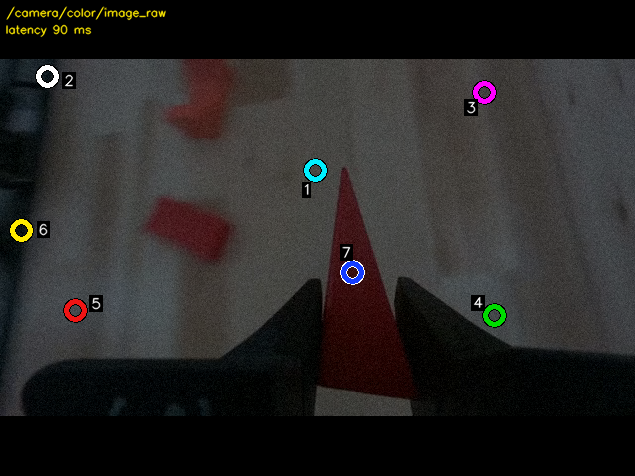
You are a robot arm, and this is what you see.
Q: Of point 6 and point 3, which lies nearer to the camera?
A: point 3
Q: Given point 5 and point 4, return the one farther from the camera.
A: point 5
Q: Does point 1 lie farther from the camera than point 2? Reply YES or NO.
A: NO.
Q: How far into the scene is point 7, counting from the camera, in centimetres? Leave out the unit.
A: 8.7
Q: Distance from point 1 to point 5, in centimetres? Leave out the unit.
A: 21.2
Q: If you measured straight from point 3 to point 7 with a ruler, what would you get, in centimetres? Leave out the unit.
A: 18.9
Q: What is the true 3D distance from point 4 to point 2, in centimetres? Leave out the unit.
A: 44.3
